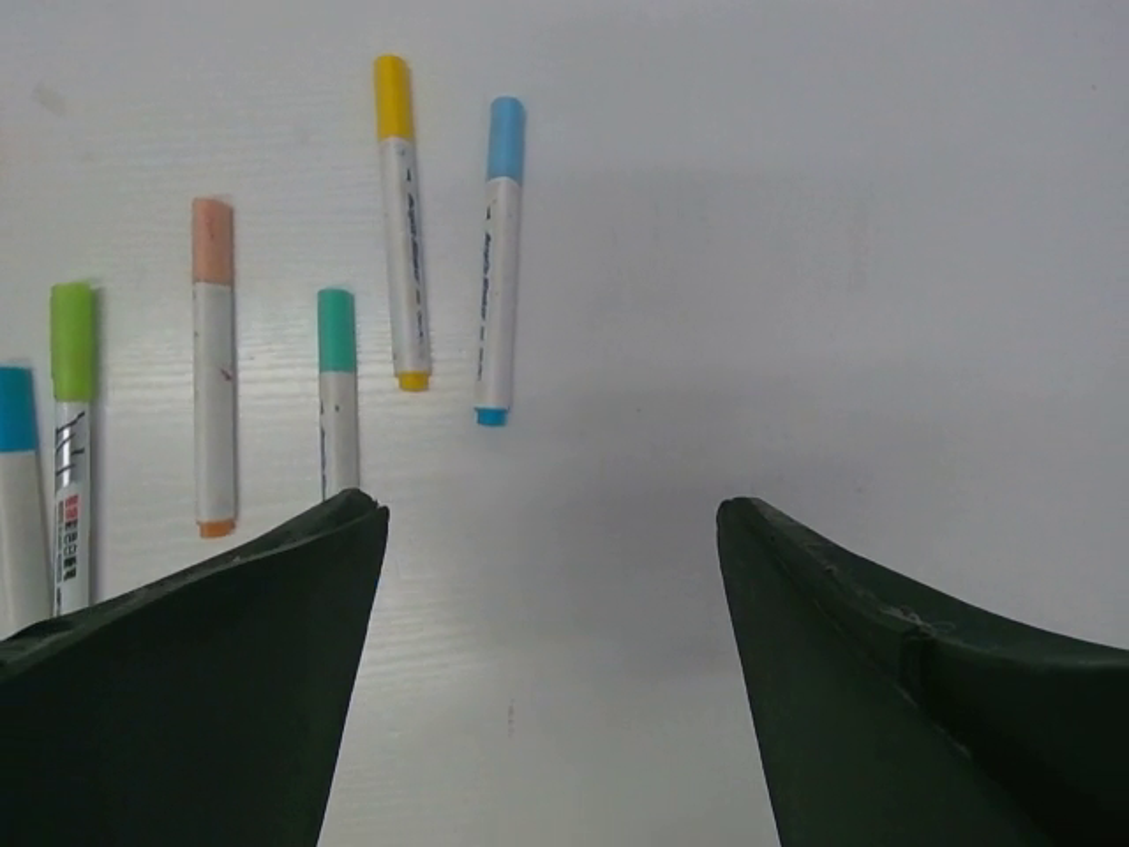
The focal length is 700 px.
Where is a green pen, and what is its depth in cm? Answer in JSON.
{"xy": [73, 299], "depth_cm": 24.1}
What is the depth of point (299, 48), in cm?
25.6
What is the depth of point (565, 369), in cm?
27.1
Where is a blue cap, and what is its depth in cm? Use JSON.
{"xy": [507, 113], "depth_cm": 25.8}
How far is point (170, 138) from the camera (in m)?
0.25
